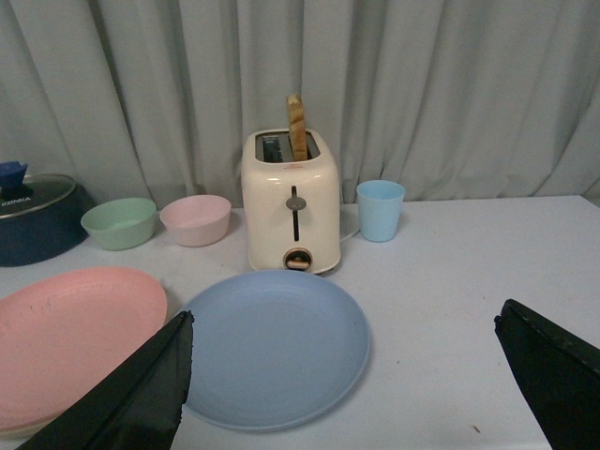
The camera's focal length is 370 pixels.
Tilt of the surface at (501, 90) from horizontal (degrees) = 86
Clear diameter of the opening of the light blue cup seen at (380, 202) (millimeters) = 73
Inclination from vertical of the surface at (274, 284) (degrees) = 41
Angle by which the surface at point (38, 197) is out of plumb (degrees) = 85
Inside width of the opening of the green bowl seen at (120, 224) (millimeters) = 105
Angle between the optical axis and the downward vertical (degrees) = 60
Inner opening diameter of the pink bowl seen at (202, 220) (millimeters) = 102
